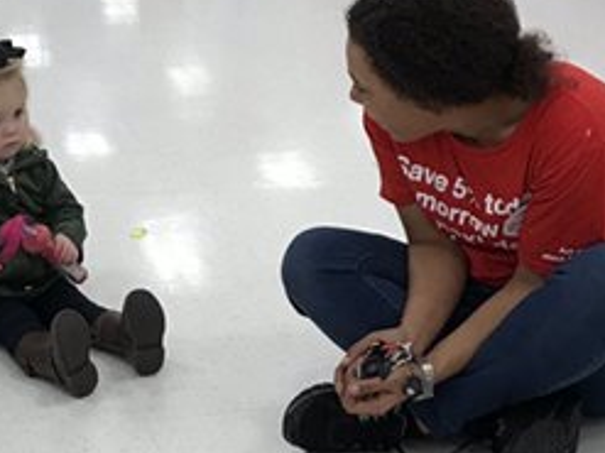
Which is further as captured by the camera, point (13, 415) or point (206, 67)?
point (206, 67)

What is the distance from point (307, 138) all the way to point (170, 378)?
1610mm

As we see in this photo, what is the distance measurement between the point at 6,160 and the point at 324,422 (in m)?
0.90

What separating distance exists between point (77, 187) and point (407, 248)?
59.0 inches

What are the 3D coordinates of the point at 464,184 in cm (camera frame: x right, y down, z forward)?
(26, -7, 250)

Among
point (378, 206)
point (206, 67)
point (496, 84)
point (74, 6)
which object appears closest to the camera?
point (496, 84)

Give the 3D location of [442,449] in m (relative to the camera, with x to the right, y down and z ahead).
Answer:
(0.24, 0.38, 2.67)

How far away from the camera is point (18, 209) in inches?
120

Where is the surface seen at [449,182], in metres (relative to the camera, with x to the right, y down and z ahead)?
(0.24, -0.07, 2.52)

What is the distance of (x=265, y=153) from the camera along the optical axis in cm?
428

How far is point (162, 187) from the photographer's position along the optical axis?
3991 mm

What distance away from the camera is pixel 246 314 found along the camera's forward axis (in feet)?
10.6

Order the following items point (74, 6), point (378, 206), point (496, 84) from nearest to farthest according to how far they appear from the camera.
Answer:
point (496, 84), point (378, 206), point (74, 6)

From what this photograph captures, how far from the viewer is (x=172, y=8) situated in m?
6.10

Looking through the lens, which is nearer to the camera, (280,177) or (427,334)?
(427,334)

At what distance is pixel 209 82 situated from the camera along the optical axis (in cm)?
502

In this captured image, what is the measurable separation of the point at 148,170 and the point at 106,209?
0.33 meters

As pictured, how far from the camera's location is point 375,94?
232 centimetres

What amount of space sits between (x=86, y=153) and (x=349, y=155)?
729 millimetres

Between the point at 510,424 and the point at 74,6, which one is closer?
the point at 510,424

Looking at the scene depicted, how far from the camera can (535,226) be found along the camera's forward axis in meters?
2.42

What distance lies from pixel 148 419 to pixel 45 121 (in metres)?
2.02

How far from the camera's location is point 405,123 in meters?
2.34
